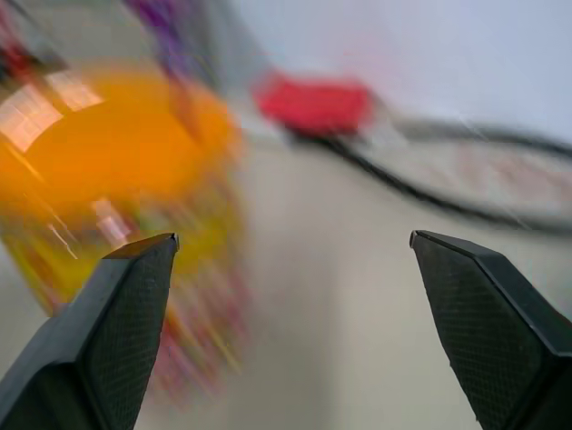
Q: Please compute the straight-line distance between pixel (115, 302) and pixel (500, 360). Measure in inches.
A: 2.8 in
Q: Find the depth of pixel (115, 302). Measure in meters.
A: 0.064 m
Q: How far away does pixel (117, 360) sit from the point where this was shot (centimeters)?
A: 6.4 cm
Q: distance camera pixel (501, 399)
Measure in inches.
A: 2.6 in
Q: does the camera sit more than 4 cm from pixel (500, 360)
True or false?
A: true
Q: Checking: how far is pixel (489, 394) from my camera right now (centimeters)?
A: 6.9 cm
